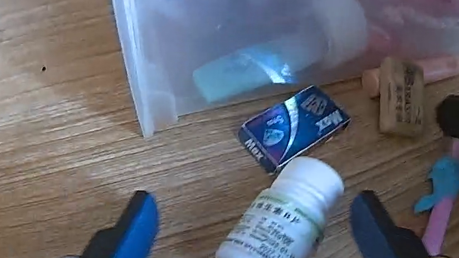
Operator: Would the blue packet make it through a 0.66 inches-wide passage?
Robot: no
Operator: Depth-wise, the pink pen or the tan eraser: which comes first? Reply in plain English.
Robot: The pink pen, by the look of it.
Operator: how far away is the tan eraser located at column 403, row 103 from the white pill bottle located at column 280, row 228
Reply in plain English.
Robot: Around 4 inches, point to point.
